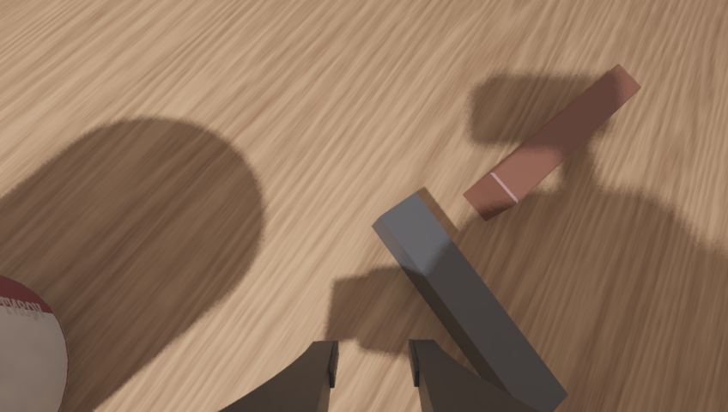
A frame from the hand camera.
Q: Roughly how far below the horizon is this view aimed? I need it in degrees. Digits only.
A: 67
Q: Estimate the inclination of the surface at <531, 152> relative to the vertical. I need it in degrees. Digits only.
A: 90
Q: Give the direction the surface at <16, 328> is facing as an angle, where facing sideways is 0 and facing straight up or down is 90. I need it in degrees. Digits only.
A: 0
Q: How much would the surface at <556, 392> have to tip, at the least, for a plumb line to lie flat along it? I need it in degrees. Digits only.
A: 90
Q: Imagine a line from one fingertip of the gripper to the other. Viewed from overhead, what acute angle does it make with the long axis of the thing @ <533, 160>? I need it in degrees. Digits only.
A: 40
